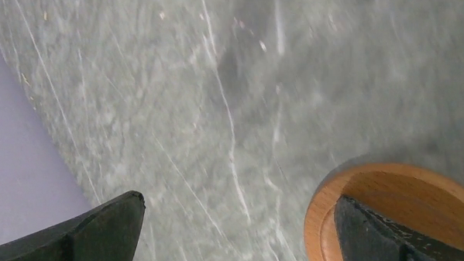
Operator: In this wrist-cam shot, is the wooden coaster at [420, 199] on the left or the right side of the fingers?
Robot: right
